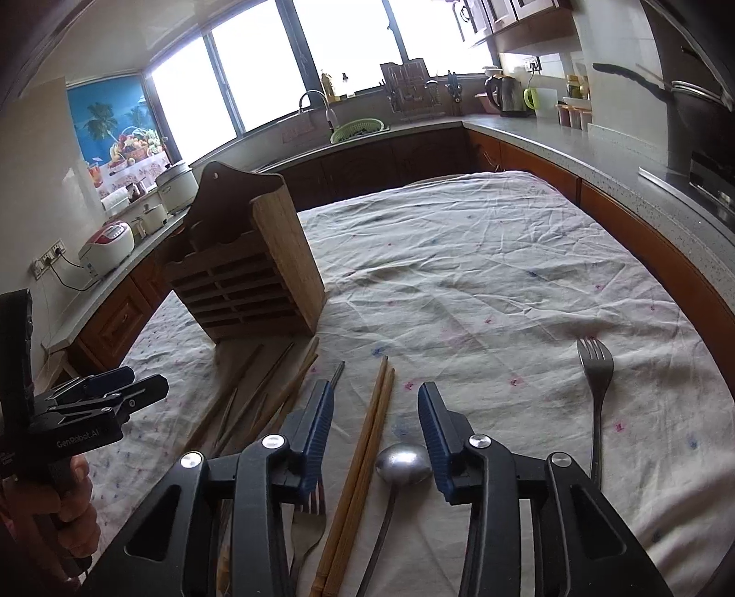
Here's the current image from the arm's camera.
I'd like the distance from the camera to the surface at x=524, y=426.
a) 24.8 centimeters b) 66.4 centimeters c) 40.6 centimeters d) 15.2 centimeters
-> d
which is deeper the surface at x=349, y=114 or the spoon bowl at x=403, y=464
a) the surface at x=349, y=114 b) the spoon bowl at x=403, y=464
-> a
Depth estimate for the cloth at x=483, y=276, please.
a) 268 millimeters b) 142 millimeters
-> a
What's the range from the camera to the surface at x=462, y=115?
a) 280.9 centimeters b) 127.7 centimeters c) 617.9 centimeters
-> b
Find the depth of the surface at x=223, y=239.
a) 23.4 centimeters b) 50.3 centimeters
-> a
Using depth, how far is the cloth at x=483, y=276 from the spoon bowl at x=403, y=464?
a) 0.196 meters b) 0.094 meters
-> a
